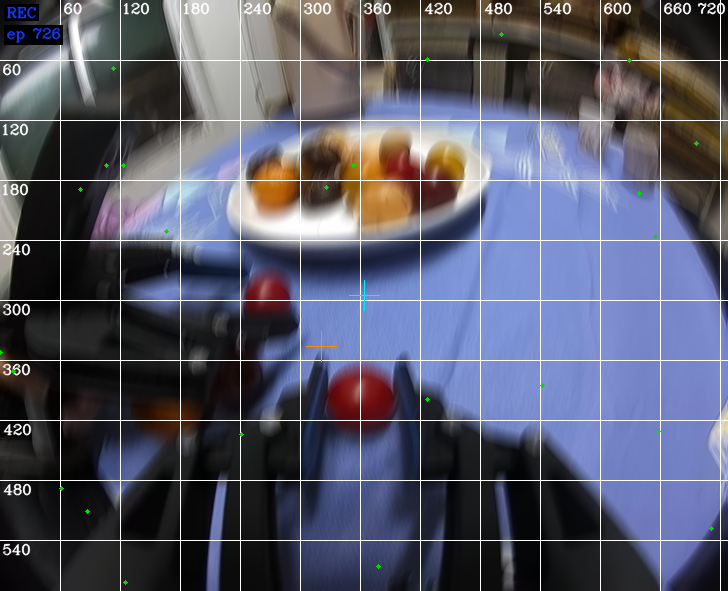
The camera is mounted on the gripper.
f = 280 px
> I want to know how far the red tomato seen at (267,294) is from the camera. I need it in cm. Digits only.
16.1
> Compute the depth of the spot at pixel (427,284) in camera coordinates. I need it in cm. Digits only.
17.8
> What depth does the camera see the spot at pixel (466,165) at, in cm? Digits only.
24.2
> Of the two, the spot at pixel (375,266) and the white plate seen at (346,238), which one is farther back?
spot at pixel (375,266)
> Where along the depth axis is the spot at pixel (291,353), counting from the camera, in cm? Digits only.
16.1
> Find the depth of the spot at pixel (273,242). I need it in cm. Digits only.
18.1
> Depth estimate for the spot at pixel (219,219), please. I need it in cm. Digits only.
29.2
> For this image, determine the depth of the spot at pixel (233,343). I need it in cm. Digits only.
11.4
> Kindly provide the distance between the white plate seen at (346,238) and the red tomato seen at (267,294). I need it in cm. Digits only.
5.8
